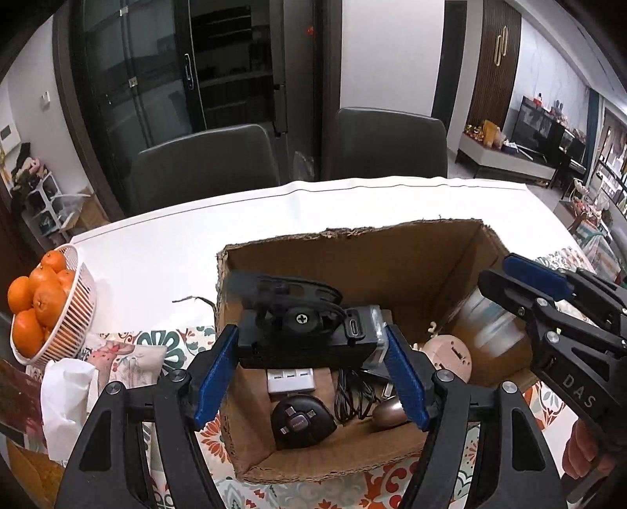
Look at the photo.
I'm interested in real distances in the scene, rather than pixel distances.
point x=335, y=173 to point x=282, y=157 dist: 100.3 cm
point x=275, y=76 to point x=164, y=389 dist: 149.7 cm
point x=505, y=332 to point x=264, y=163 dist: 52.0 cm
